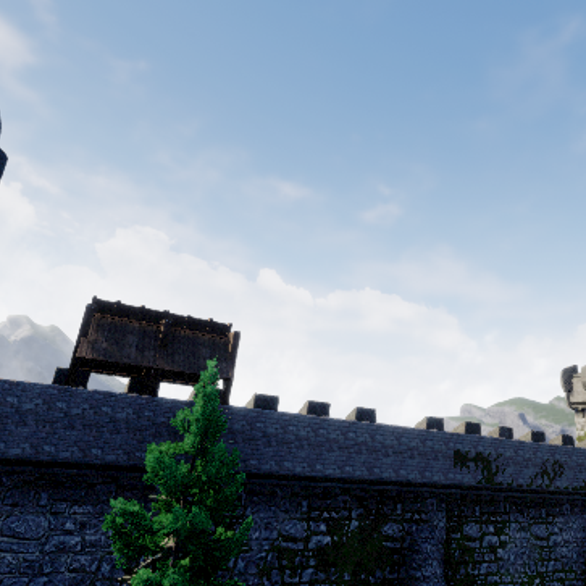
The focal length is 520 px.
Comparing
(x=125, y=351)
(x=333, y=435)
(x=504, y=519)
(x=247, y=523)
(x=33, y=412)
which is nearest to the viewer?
(x=247, y=523)

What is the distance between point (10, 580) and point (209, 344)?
10389mm

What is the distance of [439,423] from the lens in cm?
3144

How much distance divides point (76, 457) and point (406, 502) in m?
14.7

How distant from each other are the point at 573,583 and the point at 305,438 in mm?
19033

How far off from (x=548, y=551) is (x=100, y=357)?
2567cm

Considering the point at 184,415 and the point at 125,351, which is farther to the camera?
the point at 125,351

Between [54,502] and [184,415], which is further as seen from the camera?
[54,502]

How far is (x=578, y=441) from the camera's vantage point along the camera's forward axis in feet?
128

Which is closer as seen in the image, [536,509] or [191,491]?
[191,491]

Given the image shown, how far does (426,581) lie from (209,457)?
15.5 metres

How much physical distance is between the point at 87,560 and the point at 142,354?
7439 mm

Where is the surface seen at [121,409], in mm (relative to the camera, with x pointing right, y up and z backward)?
(-6215, -4358, -21261)

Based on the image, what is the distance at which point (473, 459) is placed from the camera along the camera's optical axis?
2675 cm

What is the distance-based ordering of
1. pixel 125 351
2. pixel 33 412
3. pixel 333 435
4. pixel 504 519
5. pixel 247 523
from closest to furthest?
1. pixel 247 523
2. pixel 33 412
3. pixel 125 351
4. pixel 333 435
5. pixel 504 519

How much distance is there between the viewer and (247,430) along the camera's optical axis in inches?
897

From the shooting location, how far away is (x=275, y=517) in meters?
23.0

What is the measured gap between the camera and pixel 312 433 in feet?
78.0

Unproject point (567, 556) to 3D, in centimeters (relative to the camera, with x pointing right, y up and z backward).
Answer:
(1600, -1521, -2838)

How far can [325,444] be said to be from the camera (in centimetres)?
2391

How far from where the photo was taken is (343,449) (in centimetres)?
2418

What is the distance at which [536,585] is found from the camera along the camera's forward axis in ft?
89.2

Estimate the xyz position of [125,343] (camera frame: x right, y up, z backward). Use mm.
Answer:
(-6560, -1978, -22693)
